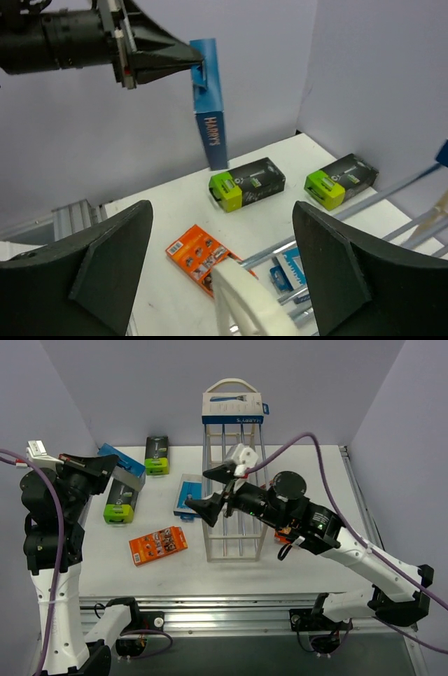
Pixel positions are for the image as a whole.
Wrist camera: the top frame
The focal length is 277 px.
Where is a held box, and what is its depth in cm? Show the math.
Pixel: (209, 112)
Endpoints: (193, 106), (222, 103)
Apparent size = √((222 − 193)² + (106 − 103)²) = 29 px
Actual size ≈ 3.3 cm
Depth = focal length × actual size ÷ apparent size = 277 × 3.3 ÷ 29 = 31.5 cm
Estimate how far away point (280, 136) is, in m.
1.007
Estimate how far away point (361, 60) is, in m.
0.684
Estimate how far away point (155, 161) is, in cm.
80.9
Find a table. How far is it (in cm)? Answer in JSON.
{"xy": [175, 213], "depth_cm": 73.9}
